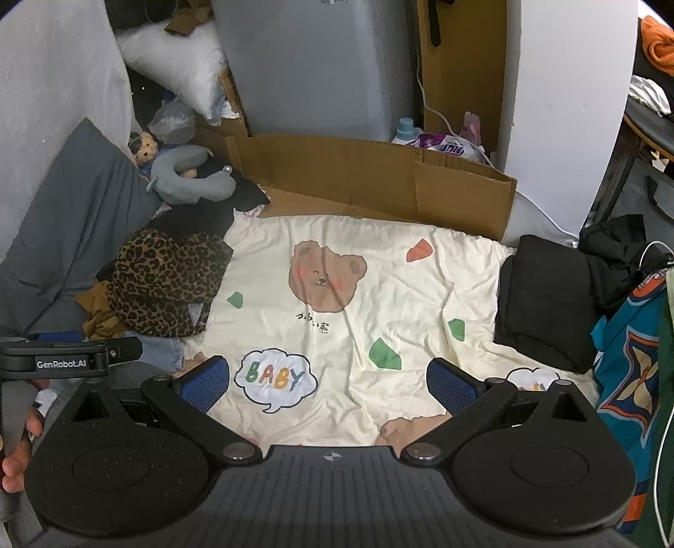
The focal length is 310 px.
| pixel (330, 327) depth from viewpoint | 0.68 m. |
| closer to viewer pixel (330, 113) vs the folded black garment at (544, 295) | The folded black garment at (544, 295). |
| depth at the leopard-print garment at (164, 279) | 0.72 m. |
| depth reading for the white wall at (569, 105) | 0.41 m. |
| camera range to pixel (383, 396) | 0.55 m. |
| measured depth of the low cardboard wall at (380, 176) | 0.78 m. |
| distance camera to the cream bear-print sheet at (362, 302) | 0.71 m. |
